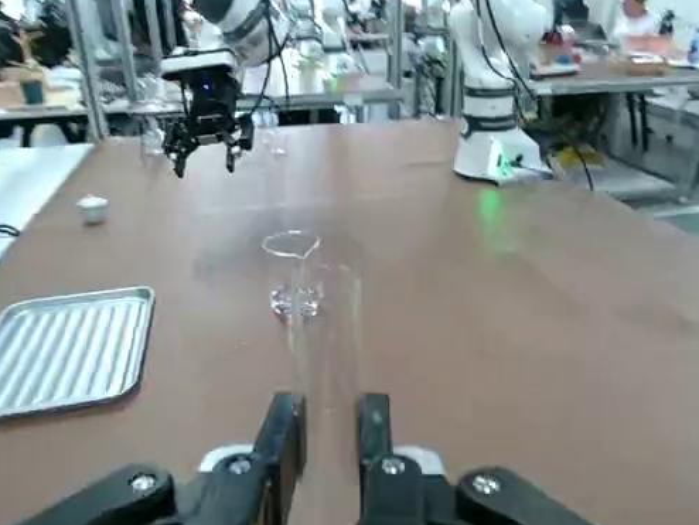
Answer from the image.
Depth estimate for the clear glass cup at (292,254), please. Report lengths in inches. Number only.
36.9
